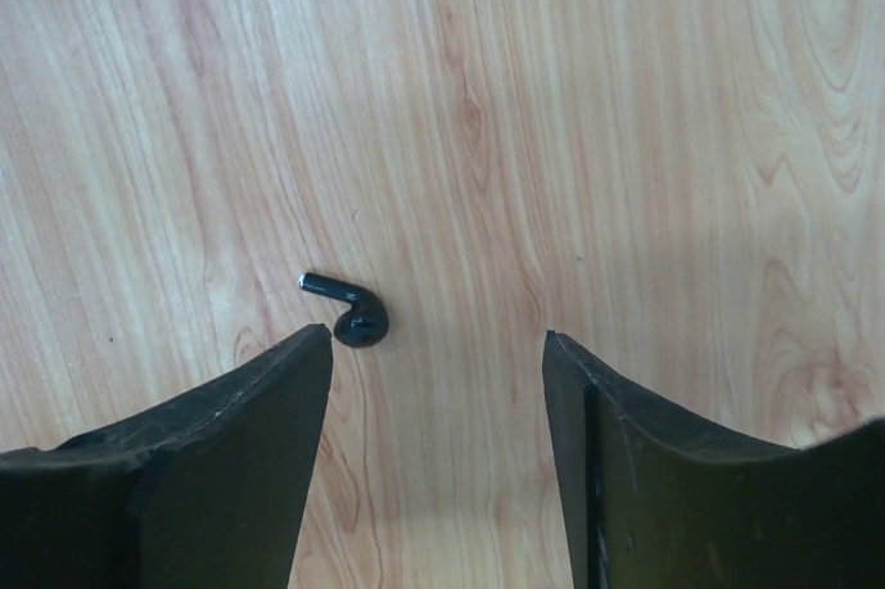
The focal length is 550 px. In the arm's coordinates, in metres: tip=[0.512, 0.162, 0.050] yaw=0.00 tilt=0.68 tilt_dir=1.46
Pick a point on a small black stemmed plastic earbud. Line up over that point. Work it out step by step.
Small black stemmed plastic earbud: pixel (361, 326)
Spot straight below the gripper: (431, 313)
Offset right in the picture ≈ -0.023 m
Offset up in the picture ≈ -0.002 m
Picture right, in the arm's axes = (cos(yaw), sin(yaw)) = (cos(0.00), sin(0.00)) = (1.000, 0.000)
Picture up, in the arm's axes = (-sin(yaw), cos(yaw)) = (0.000, 1.000)
Move = offset right * picture right + offset up * picture up = -0.023 * (1.000, 0.000) + (-0.002) * (0.000, 1.000) = (-0.023, -0.002) m
New position = tip + move = (0.512, 0.162) + (-0.023, -0.002) = (0.489, 0.160) m
Distance to move = sqrt((-0.023)^2 + (-0.002)^2) = 0.023 m
Lined up already (within 0.02 m)? 0.023 >= 0.02, so no
